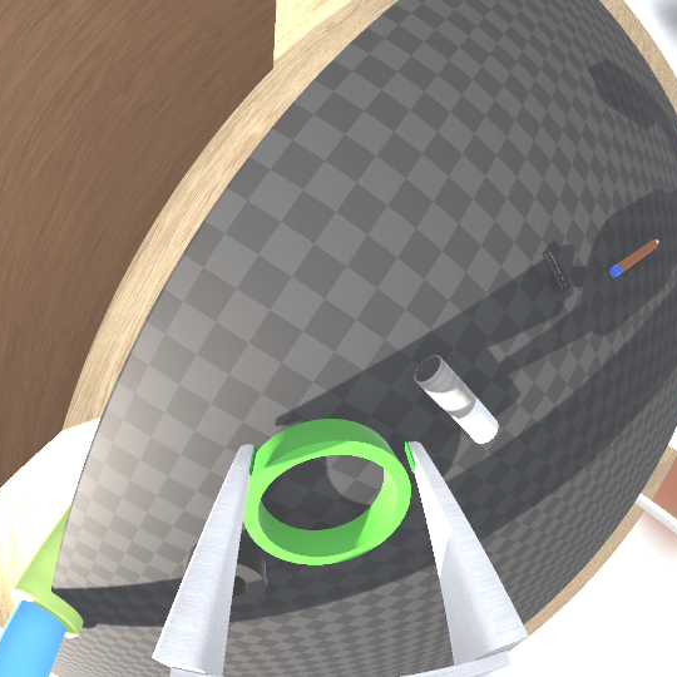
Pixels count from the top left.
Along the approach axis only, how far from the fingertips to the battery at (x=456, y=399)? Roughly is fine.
1 centimeter.
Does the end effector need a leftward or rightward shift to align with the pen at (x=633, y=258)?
Right.
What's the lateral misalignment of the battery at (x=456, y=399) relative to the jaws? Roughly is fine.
Right by 7 centimeters.
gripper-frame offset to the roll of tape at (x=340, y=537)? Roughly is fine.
Right by 1 centimeter, down by 7 centimeters, back by 1 centimeter.
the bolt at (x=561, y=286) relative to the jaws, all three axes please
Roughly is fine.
Right by 15 centimeters, up by 8 centimeters, forward by 4 centimeters.
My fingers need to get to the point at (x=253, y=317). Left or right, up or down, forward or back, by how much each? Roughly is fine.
Left by 4 centimeters, up by 6 centimeters, forward by 2 centimeters.
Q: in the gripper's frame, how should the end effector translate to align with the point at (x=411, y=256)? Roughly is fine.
Right by 4 centimeters, up by 9 centimeters.
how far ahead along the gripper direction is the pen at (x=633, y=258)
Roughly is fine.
6 centimeters.
